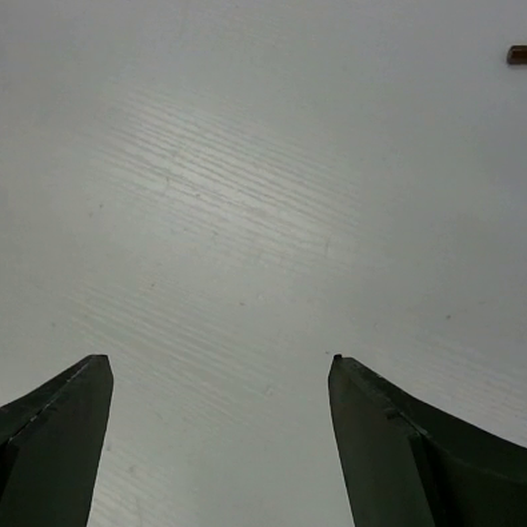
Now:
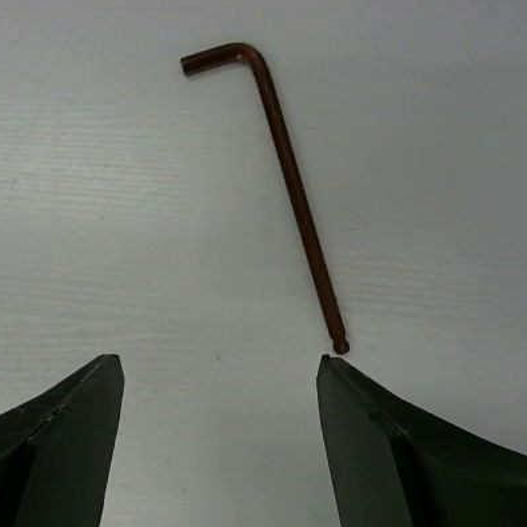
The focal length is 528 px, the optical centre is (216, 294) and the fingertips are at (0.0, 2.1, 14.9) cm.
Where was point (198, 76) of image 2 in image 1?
[520, 67]
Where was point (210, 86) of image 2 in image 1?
out of view
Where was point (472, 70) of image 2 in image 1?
out of view
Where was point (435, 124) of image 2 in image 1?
out of view
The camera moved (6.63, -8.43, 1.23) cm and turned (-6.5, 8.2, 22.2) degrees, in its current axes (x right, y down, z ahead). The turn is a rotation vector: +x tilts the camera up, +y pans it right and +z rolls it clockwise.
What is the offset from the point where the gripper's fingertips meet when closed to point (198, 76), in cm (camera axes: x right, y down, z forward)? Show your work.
Same point in image 1: (520, 67)
Lens distortion: small
Corrected for the turn = (520, 67) rotated by (6.5, -8.2, -22.2) degrees = (327, -78)
Parallax in y = -78 − 76 = -154 px
Pixels from centre = -78 − 294 = -372 px
Depth = (focal length × move down − pixels from centre × move ahead) ÷ parallax = (528 × (-8.43) − (-372) × 1.23) ÷ (-154) = (-4451.04 − (-457.56)) ÷ (-154) = -3993.48 ÷ (-154) = 25.9 cm
Right of the camera = (x − centre x) × depth ÷ focal length = (198 − 216) × 25.9 ÷ 528 = -0.9 cm
Down from the camera = (y − centre y) × depth ÷ focal length = (76 − 294) × 25.9 ÷ 528 = -10.7 cm
From the fingertips = (right, down, depth) − fingertips = (-0.9, -10.7, 25.9) − (0.0, 2.1, 14.9) = (-0.9, -12.8, 11.0) cm
Between the fingers? no
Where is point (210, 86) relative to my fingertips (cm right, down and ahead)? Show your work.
Same point in image 1: out of view, so can't triangulate
Depth by eye ≈ 25.5 cm
Right of the camera = (x − centre x) × depth ÷ focal length = (210 − 216) × 25.5 ÷ 528 = -0.3 cm
Down from the camera = (y − centre y) × depth ÷ focal length = (86 − 294) × 25.5 ÷ 528 = -10.0 cm
From the fingertips = (right, down, depth) − fingertips = (-0.3, -10.0, 25.5) − (0.0, 2.1, 14.9) = (-0.3, -12.1, 10.6) cm
Between the fingers? no
